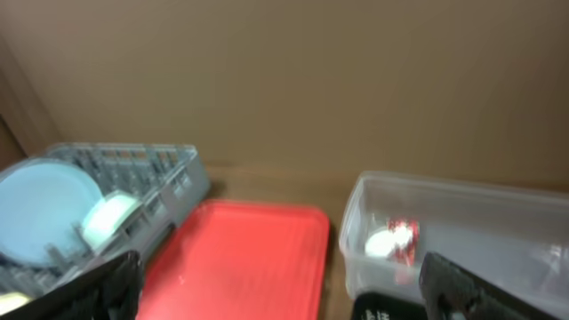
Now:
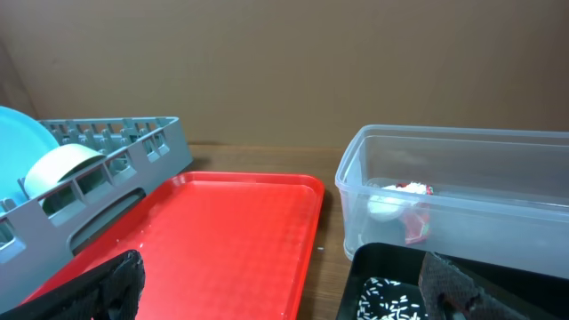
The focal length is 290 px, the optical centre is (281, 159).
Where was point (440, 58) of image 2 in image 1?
[431, 104]
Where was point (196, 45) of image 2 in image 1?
[209, 83]
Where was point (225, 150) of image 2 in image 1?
[238, 173]
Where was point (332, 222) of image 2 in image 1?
[336, 257]
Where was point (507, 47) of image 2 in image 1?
[490, 99]
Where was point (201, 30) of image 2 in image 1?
[213, 70]
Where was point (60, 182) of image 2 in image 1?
[114, 236]
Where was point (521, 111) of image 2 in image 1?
[501, 150]
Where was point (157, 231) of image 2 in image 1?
[193, 266]
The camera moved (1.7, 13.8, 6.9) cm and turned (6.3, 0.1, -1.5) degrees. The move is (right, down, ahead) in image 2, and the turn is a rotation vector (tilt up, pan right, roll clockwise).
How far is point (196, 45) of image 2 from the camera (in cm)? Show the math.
Same point in image 1: (209, 83)
Lens distortion: small
With the camera's turn undone = (209, 83) rotated by (-6.3, -0.1, 1.5) degrees = (212, 114)
Disparity in y = 114 - 45 = 69 px
Pixels from centre = 114 - 159 = -45 px
Depth = (focal length · move down - pixels from centre · move ahead) / disparity = (290 · 13.8 - (-45) · 6.9) / 69 = (4002 - (-310.5)) / 69 = 4312.5 / 69 = 62.5 cm
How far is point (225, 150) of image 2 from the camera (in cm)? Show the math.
Same point in image 1: (238, 173)
Lens distortion: small
With the camera's turn undone = (238, 173) rotated by (-6.3, -0.1, 1.5) degrees = (236, 204)
Disparity in y = 204 - 150 = 54 px
Pixels from centre = 204 - 159 = 45 px
Depth = (focal length · move down - pixels from centre · move ahead) / disparity = (290 · 13.8 - 45 · 6.9) / 54 = (4002 - 310.5) / 54 = 3691.5 / 54 = 68.4 cm
